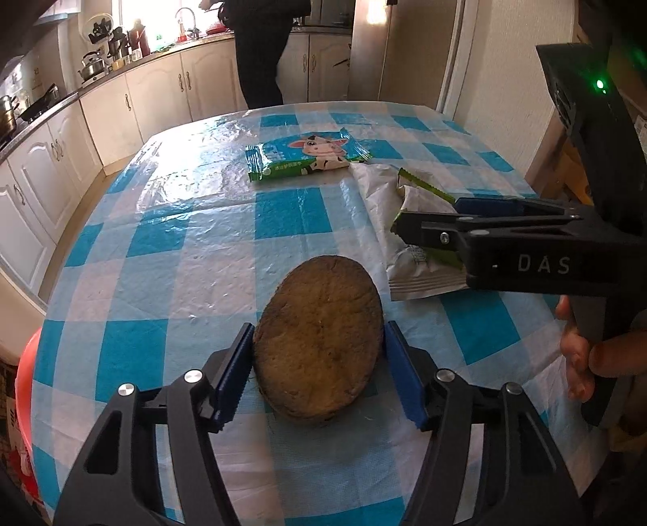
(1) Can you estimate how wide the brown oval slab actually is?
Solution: about 6 centimeters
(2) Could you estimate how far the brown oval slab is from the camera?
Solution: about 11 centimeters
